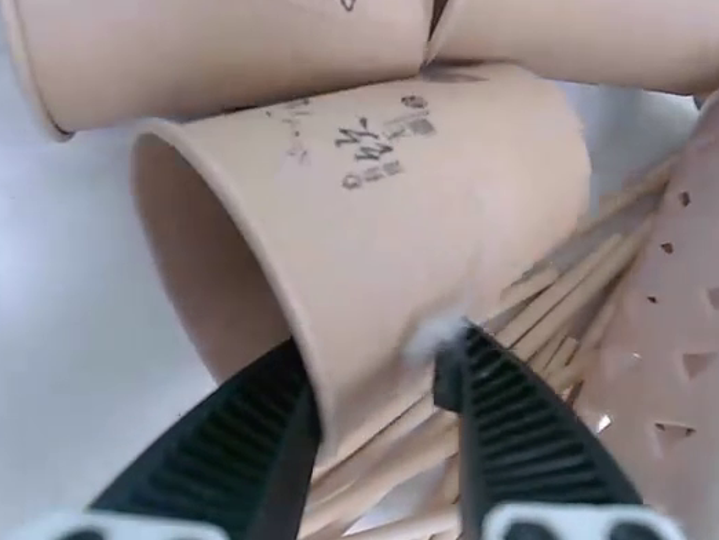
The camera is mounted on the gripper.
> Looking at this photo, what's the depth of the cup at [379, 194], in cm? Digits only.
11.0
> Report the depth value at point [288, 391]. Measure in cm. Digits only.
10.9
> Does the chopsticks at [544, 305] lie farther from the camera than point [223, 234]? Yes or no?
Yes
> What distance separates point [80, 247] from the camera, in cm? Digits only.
17.3
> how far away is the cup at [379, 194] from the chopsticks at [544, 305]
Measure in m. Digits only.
0.092
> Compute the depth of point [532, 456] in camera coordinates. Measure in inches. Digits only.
3.6
